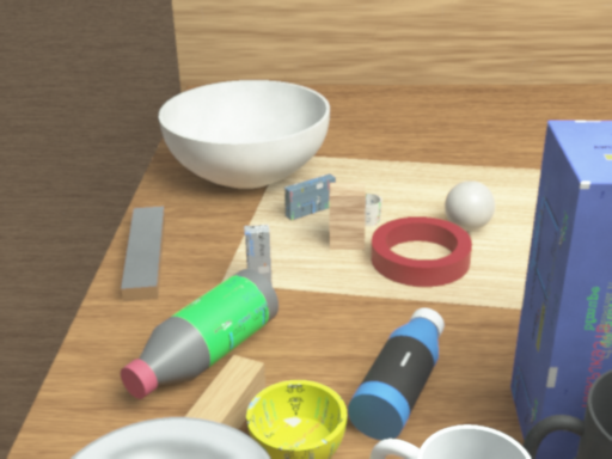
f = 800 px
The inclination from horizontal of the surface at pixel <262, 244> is 90 degrees.
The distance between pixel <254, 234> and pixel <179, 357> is 16.5 cm.
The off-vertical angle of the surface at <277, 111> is 26 degrees.
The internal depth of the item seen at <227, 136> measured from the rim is 8.4 cm.
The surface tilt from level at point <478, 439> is 89 degrees.
